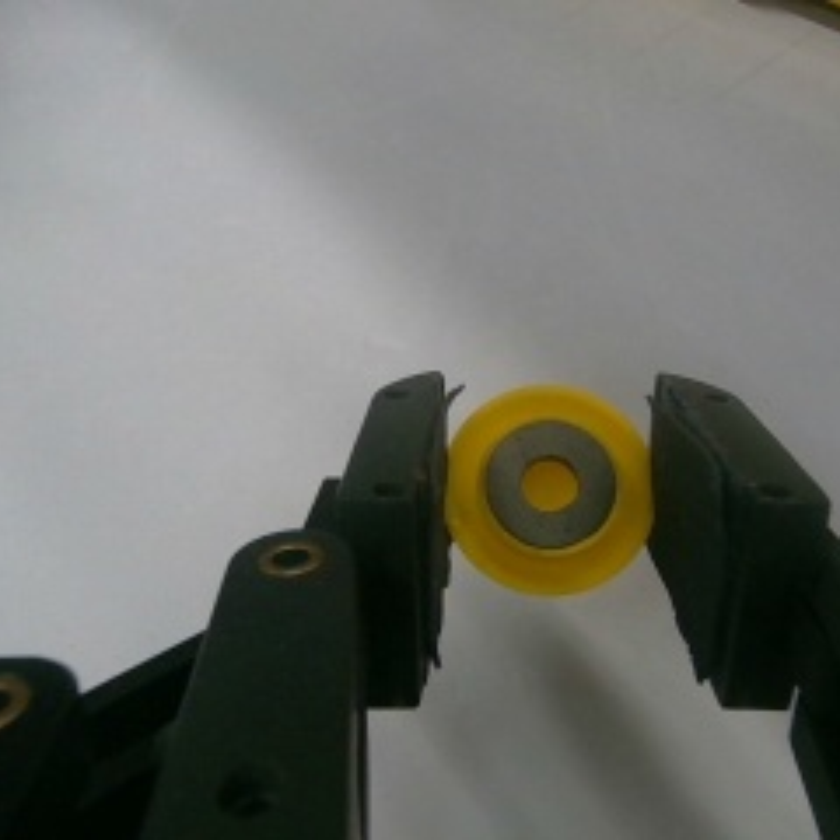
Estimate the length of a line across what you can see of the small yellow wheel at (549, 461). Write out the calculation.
True size ≈ 2.4 cm
Opposite edges: (549, 386), (549, 593)
Apparent size = 593 − 386 = 207 px
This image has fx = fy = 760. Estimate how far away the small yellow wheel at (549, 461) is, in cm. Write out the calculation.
Distance = focal length × true size / apparent size = 760 × 2.4 / 207 = 8.8 cm
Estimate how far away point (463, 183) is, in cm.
19.6
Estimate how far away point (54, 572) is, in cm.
14.1
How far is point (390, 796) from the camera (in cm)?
11.7
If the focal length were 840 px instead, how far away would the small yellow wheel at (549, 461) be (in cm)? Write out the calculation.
Distance = focal length × true size / apparent size = 840 × 2.4 / 207 = 9.7 cm
